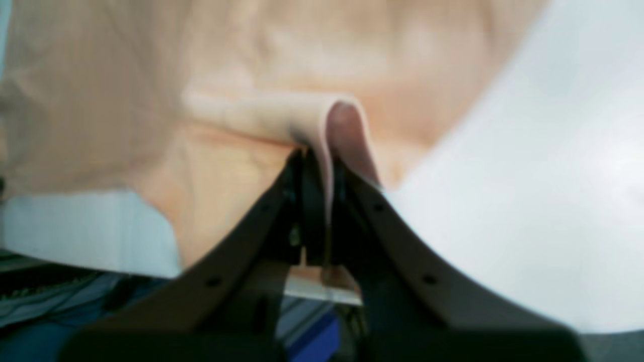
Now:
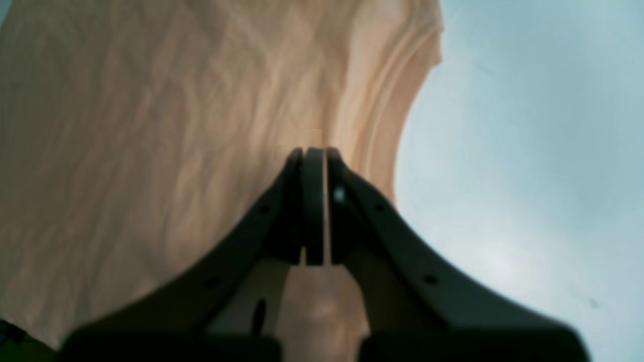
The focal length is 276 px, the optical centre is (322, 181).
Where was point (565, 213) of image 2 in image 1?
out of view
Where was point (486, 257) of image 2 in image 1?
out of view
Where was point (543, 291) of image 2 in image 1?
out of view
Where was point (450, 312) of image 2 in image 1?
on the gripper
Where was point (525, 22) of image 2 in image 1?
out of view
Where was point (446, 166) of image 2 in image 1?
out of view
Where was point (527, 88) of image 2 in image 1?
out of view
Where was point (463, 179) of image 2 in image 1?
out of view
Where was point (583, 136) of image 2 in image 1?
out of view
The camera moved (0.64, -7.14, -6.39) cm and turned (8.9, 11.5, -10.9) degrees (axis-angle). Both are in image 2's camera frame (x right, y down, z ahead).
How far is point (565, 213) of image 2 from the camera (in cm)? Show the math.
Same point in image 1: out of view, so can't triangulate
Depth by eye ≈ 17.6 cm
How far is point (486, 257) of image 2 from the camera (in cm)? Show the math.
Same point in image 1: out of view, so can't triangulate
Depth by eye ≈ 18.4 cm
